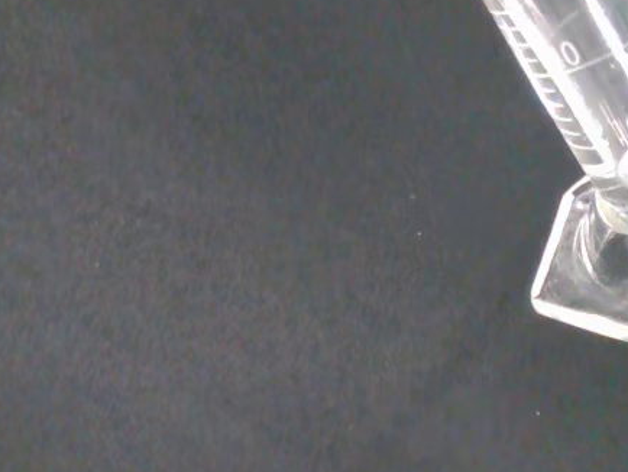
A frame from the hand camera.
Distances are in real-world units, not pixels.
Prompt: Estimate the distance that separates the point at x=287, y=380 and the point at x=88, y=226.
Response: 8.6 cm.

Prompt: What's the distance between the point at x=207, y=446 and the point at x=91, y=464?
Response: 4.1 cm.

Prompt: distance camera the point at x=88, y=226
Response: 27.9 cm.

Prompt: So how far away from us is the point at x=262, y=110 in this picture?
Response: 27.6 cm.

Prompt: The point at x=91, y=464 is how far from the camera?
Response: 30.5 cm.

